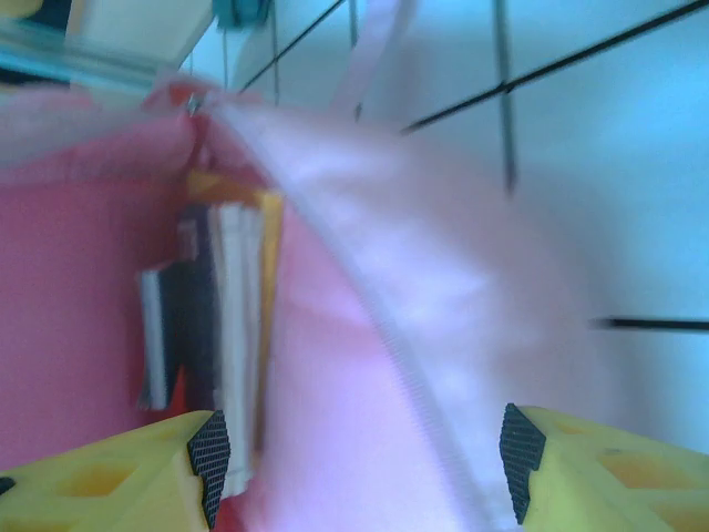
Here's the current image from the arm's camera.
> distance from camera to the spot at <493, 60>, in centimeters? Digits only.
19
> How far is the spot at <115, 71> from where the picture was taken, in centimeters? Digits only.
58
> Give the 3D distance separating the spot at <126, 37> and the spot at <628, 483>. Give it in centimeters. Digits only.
66
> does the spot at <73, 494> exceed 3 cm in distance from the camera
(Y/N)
Y.
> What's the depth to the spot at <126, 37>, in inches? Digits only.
21
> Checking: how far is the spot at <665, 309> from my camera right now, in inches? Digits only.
6
